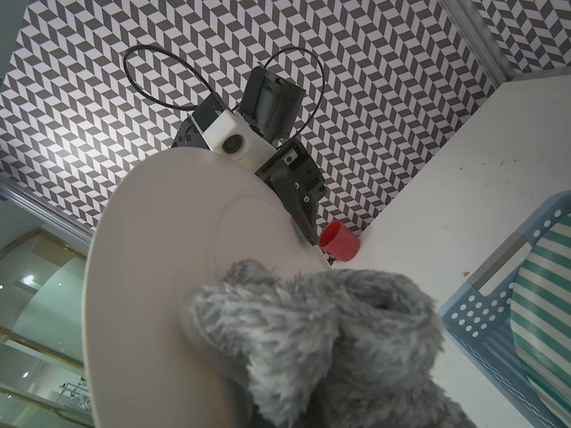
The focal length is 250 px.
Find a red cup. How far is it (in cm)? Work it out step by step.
Pixel: (339, 242)
Endpoints: (324, 229), (353, 257)
Span in the image = sqrt((353 - 324)**2 + (257 - 229)**2) = 40 px
True span ~ 10.9 cm
Distance = focal length * true span / span in the image = 250 * 10.9 / 40 = 68.1 cm
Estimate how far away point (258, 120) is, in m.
0.274
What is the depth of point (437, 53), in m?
0.591
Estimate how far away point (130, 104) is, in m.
0.602
